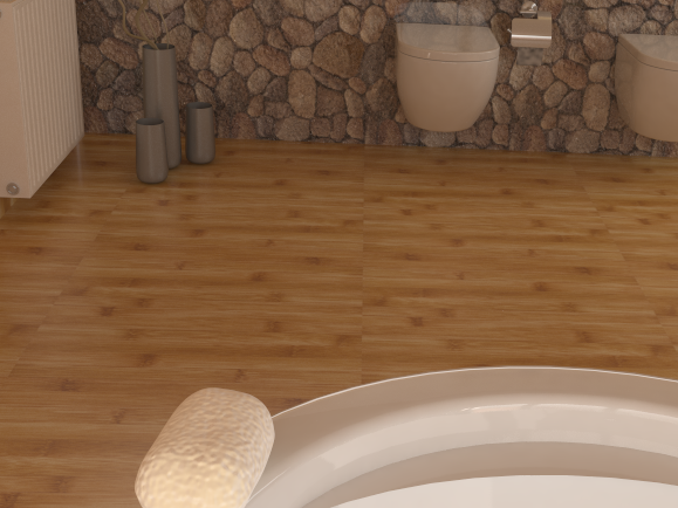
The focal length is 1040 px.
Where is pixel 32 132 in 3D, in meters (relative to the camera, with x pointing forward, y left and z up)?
(3.30, 0.95, 0.38)

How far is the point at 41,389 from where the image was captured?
245 centimetres

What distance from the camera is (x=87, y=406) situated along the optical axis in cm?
239

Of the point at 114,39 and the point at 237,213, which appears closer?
the point at 237,213

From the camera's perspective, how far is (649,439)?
3.69 feet

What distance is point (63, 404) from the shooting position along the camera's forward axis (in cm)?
240

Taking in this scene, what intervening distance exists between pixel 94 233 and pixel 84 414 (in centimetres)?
108

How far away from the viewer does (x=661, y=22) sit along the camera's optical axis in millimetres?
4032

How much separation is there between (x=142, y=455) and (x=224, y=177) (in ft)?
5.87

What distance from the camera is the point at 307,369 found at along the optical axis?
8.42ft

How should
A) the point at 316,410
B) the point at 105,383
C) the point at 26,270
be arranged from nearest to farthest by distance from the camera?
the point at 316,410 → the point at 105,383 → the point at 26,270

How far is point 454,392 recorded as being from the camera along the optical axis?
1134 mm

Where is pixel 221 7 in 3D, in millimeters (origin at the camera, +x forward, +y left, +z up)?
(4065, 450, 952)

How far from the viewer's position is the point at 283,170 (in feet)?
13.0

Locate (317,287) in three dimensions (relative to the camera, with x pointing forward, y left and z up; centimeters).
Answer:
(300, 6, -10)

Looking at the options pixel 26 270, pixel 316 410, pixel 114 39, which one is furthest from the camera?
pixel 114 39

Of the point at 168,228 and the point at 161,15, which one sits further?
the point at 161,15

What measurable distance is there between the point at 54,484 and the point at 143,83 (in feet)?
6.55

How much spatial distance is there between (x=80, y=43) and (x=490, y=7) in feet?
5.27

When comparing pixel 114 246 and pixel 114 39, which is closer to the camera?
pixel 114 246

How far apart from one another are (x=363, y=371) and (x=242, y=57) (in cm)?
195

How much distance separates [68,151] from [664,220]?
6.91ft

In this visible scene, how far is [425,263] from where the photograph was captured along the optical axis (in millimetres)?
3180
